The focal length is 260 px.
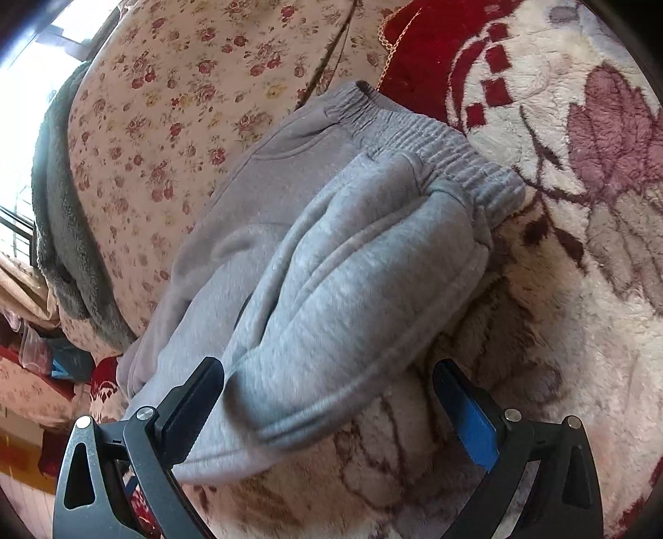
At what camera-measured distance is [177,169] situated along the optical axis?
0.319 metres

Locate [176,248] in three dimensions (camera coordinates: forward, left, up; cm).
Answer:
(37.8, 26.0, 6.3)

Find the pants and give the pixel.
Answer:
(332, 270)

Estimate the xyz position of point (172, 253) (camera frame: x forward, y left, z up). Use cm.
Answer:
(38.4, 27.2, 5.5)

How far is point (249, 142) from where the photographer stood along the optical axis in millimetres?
292

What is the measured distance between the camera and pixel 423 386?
12.1 cm

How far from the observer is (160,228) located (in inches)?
14.37

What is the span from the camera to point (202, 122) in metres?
0.288

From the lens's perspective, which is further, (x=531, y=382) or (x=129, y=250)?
(x=129, y=250)

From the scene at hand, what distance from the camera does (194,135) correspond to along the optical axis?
11.69 inches

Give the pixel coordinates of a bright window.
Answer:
(37, 62)

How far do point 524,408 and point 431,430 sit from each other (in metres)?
0.049

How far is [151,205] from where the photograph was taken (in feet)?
1.141

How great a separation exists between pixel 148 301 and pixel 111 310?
0.159 metres

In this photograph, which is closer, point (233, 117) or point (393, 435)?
point (393, 435)

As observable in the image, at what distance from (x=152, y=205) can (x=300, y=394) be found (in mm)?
427

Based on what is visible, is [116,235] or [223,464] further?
[116,235]

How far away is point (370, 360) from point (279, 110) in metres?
0.321

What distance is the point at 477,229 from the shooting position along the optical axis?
0.108 m
